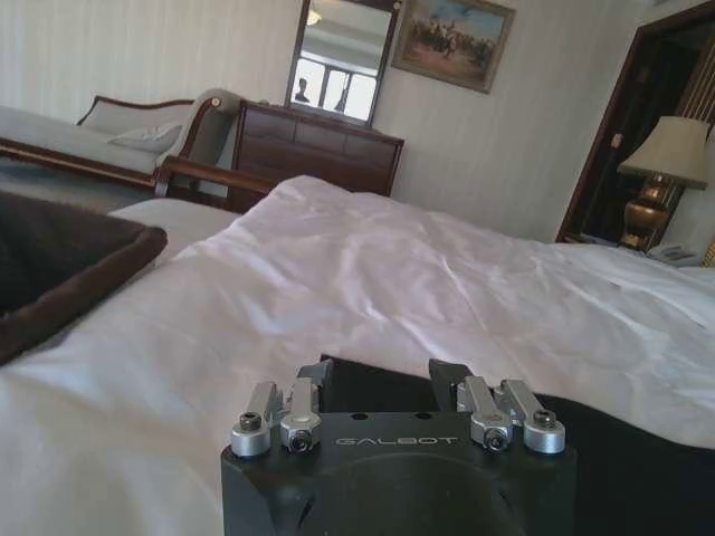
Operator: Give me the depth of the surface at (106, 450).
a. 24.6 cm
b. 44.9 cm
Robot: a
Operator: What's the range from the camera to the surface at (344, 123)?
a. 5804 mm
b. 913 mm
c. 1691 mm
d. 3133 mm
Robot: d
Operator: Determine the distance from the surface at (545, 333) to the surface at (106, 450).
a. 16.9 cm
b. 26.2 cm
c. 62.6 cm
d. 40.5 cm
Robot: c
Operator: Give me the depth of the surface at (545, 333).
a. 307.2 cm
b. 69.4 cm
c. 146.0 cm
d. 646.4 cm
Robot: b
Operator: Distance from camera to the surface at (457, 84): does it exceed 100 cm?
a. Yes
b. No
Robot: a
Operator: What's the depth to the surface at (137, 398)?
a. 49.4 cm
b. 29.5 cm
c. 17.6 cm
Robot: b
